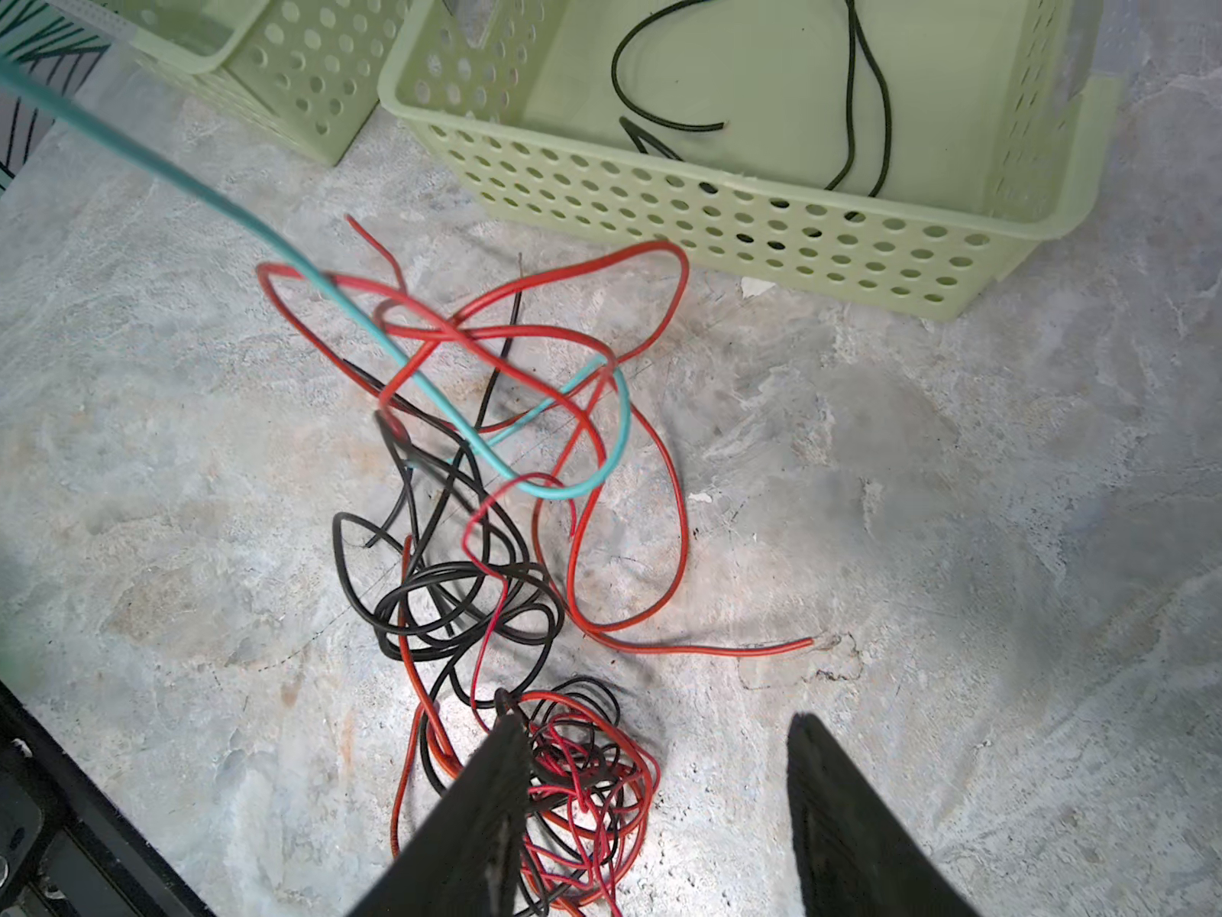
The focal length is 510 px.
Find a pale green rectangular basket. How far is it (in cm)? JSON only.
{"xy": [1005, 97], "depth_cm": 27.8}
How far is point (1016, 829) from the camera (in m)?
0.213
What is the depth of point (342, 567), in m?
0.275
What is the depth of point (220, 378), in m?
0.320
